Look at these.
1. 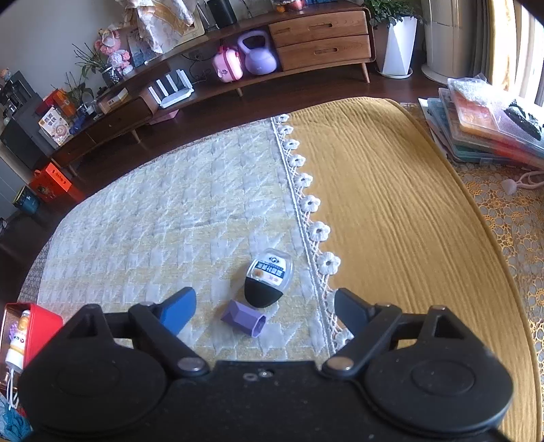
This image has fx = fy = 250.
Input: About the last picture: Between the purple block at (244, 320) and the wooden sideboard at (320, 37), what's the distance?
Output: about 1335 mm
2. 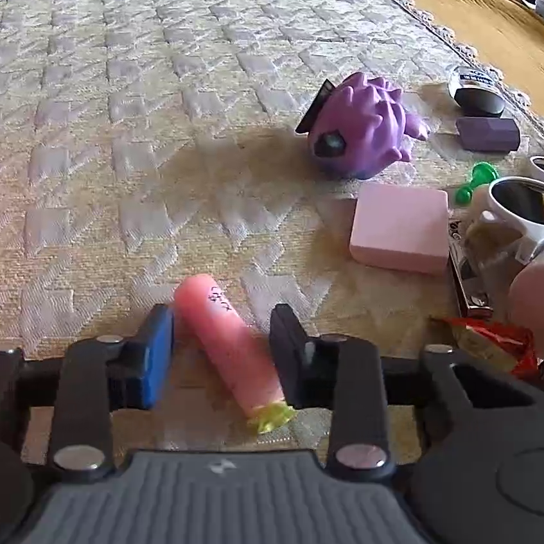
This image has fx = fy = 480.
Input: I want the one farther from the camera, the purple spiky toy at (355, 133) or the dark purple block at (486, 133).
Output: the dark purple block
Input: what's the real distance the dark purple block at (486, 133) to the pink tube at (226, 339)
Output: about 194 mm
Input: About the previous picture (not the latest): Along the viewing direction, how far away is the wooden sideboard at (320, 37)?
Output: about 977 mm
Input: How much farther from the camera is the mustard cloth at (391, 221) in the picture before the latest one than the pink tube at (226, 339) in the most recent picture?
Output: 68 mm
